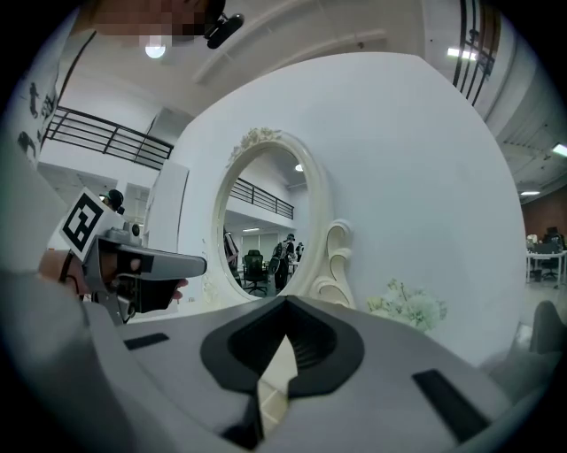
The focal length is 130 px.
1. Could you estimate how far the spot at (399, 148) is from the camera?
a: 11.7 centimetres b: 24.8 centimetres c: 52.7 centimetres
b
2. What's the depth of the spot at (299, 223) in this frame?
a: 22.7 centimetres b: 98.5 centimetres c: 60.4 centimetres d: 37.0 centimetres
d
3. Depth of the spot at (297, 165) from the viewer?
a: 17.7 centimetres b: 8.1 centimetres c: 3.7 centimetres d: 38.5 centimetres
d
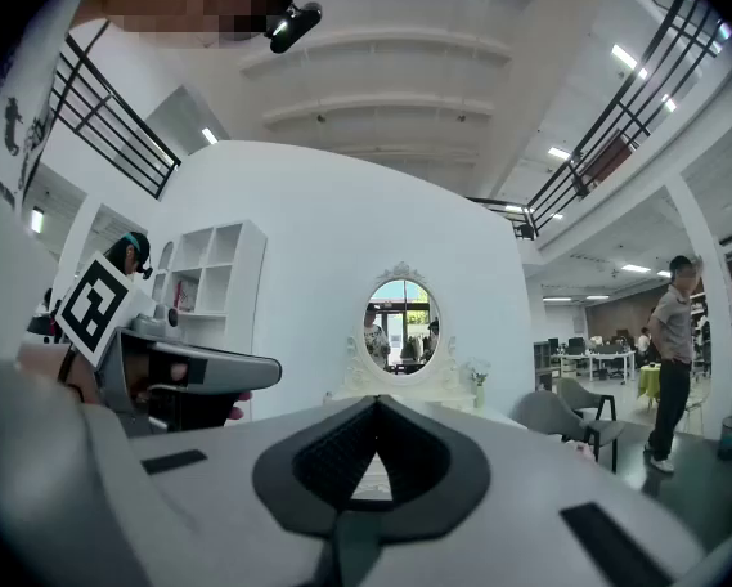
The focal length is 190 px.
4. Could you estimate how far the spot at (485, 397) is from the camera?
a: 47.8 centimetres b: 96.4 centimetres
b
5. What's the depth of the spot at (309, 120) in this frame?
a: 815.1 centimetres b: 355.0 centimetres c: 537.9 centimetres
b
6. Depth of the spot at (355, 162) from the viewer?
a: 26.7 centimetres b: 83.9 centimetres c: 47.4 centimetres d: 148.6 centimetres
d
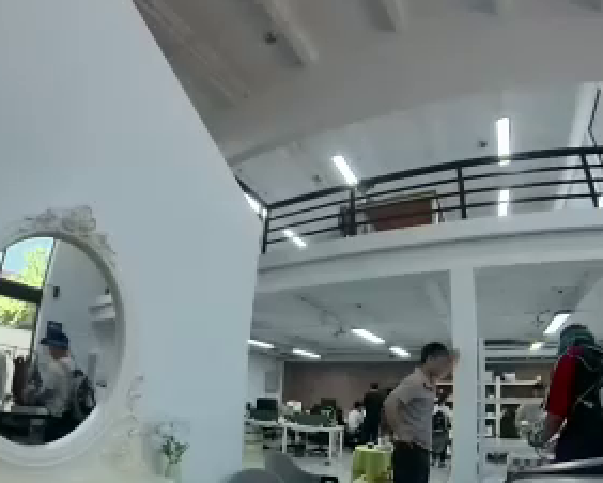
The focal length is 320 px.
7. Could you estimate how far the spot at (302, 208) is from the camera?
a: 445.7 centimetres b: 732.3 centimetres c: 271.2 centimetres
a
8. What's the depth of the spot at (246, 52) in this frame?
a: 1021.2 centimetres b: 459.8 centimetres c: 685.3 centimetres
b
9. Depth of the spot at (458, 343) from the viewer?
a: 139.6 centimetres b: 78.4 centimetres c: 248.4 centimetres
c
